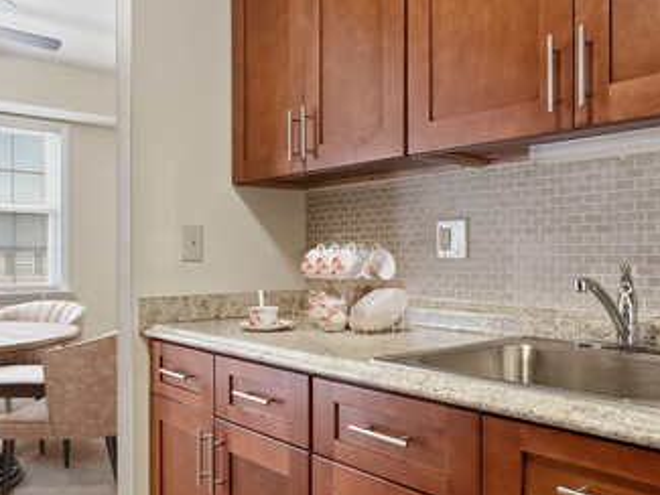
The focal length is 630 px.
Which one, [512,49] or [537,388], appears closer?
[537,388]

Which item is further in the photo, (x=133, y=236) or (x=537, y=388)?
(x=133, y=236)

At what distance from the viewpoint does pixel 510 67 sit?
1.40m

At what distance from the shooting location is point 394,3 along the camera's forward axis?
1.65 meters

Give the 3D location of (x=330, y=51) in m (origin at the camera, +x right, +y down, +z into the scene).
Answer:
(0.00, -0.59, 1.88)

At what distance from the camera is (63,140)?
515 cm

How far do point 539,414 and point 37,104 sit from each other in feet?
15.6

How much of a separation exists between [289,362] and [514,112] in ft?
2.52

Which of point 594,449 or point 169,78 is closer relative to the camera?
point 594,449

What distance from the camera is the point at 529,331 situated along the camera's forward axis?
1.72 meters

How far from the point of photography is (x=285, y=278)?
2476mm

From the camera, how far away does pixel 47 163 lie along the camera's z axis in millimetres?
5180

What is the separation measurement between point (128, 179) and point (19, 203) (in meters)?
3.49

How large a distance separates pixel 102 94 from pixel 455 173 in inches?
157

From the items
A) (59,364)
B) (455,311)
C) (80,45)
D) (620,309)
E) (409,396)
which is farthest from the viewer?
(80,45)

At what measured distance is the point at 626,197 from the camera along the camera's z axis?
5.14 ft

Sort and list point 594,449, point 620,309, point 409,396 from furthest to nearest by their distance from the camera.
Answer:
point 620,309, point 409,396, point 594,449

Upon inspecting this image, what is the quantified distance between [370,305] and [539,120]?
0.76 meters

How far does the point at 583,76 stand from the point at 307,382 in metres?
0.88

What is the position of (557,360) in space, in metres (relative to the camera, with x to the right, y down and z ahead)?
(0.57, 0.28, 1.57)

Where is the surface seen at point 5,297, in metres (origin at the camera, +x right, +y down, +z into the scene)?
(-2.45, 0.37, 4.91)

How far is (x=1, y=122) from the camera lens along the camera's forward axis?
490cm

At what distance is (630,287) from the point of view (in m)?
1.46
